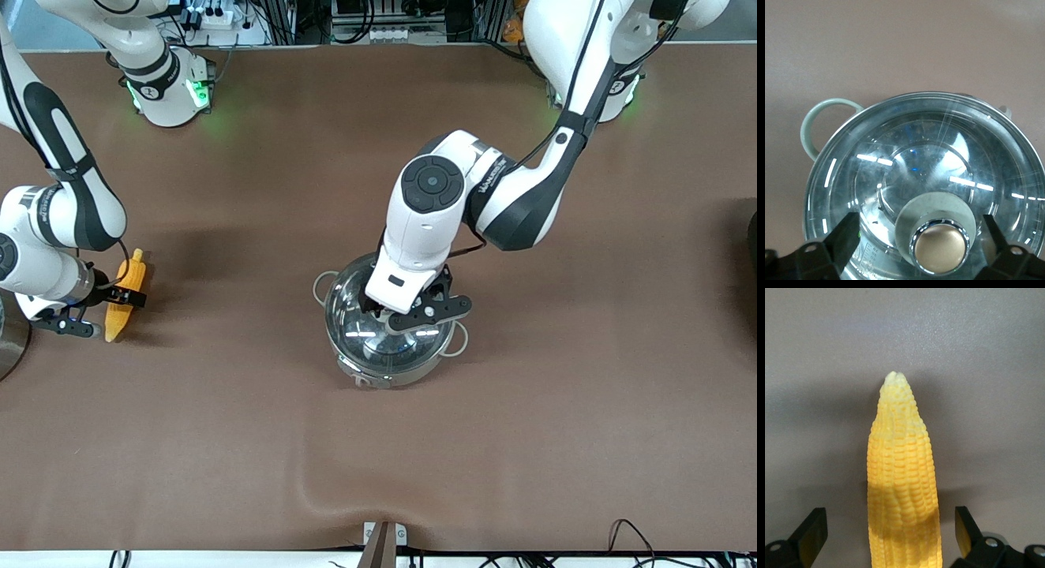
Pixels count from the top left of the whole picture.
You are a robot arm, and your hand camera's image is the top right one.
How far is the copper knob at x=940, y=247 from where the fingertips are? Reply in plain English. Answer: Distance from the fingertips to the copper knob at x=940, y=247: 1.9 centimetres.
